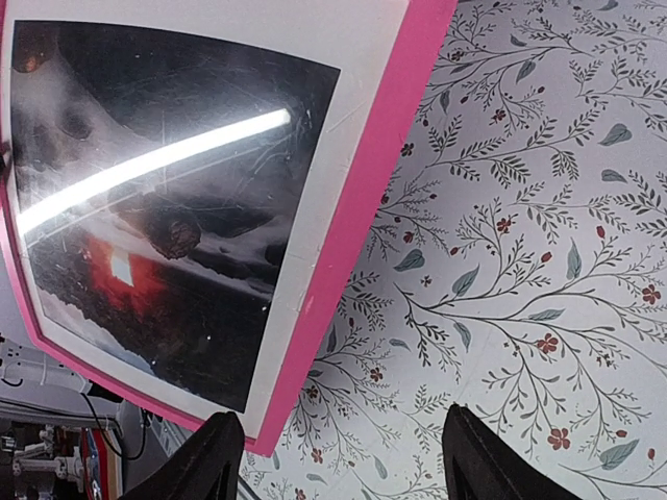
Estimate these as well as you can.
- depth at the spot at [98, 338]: 28 cm
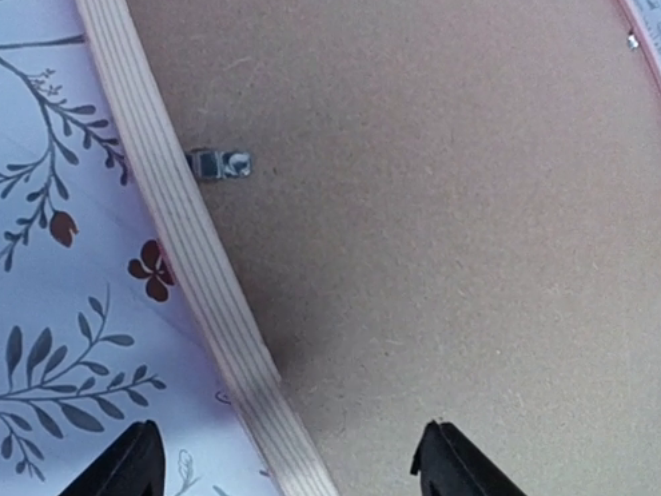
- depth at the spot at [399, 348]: 15 cm
